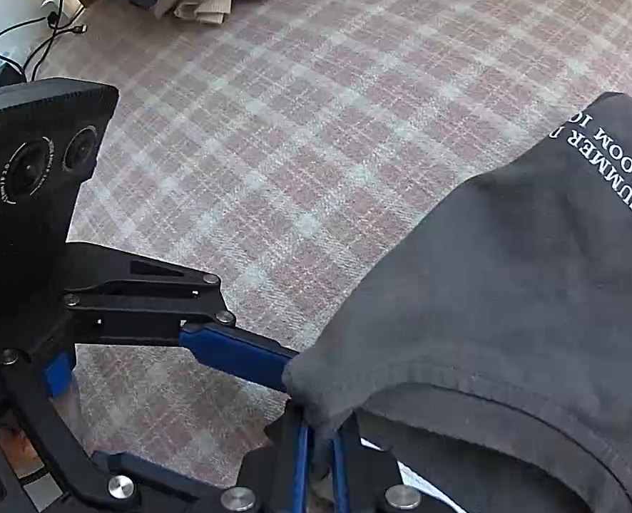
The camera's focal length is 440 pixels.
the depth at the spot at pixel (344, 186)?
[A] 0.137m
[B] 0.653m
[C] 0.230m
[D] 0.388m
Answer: C
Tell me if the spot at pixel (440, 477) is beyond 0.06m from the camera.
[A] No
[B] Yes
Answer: B
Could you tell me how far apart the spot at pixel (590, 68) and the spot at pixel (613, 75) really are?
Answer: 0.015m.
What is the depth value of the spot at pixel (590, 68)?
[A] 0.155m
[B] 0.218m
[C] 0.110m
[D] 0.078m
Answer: B
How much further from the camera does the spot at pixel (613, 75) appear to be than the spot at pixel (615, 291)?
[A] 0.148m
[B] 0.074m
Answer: B
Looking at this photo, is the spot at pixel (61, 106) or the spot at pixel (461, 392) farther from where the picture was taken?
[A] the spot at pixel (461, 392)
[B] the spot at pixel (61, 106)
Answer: A
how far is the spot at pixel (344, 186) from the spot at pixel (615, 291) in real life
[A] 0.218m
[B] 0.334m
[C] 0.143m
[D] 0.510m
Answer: C
